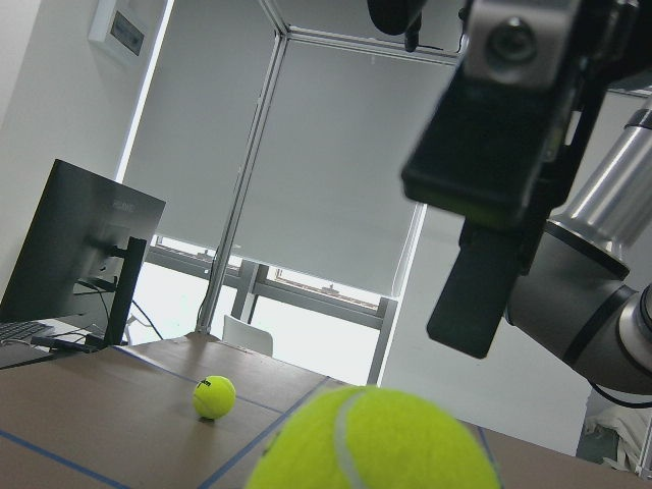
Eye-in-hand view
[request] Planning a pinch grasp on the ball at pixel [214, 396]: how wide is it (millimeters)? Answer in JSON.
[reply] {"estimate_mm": 65}
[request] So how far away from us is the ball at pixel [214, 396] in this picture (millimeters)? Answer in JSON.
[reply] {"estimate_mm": 749}
